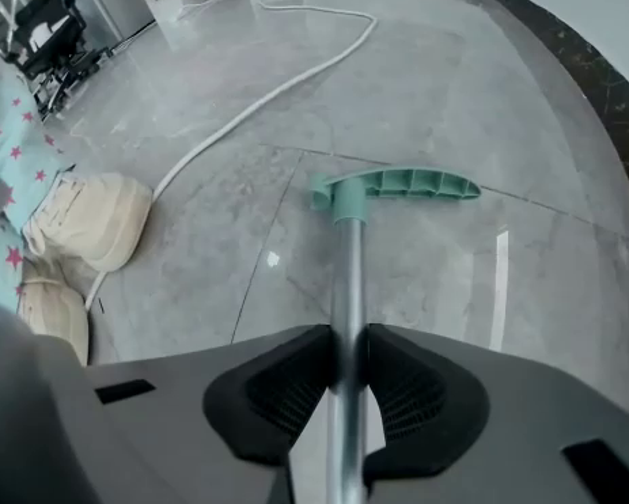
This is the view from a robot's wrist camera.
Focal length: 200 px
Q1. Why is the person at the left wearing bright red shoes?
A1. The shoes at the left aren't bright red; they are a cream or off-white colour.

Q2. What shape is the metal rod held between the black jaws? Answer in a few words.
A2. A long, straight cylinder

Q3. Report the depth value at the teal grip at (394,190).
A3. 13.1 cm

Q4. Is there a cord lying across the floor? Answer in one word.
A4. Yes

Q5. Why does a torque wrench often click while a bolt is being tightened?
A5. The click signals that the preset tightening torque has been reached, so the user knows to stop.

